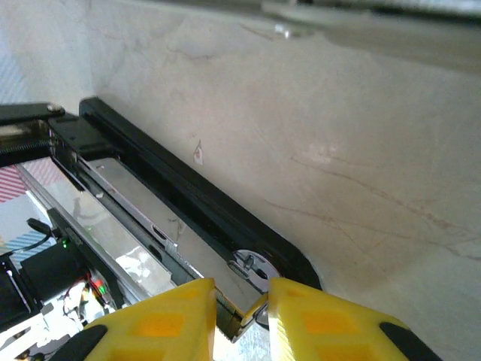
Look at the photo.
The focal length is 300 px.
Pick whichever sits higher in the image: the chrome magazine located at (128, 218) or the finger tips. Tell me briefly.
The chrome magazine located at (128, 218) is higher in the image.
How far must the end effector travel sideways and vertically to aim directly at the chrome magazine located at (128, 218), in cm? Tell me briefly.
4.8 cm left and 0.3 cm up, roughly.
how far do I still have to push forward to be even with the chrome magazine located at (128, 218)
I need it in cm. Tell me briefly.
Close to 3.8 cm.
